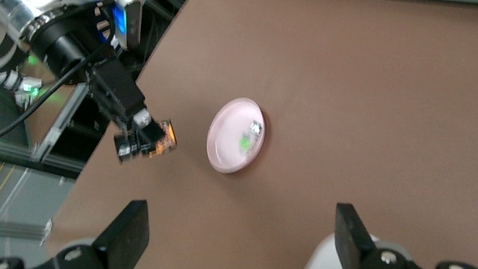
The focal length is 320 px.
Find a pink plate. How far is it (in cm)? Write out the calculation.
Pixel: (226, 147)
Endpoints: (218, 171), (253, 101)
Size in the image = √((253 − 218)² + (171 − 101)²) = 78 px
Real size ≈ 18.5 cm
Depth = focal length × real size / size in the image = 320 × 18.5 / 78 = 75.9 cm
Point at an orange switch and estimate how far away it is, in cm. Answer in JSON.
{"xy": [168, 134], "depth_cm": 47.3}
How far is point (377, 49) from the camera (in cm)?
65.3
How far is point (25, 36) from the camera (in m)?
0.375
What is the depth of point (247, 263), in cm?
62.5
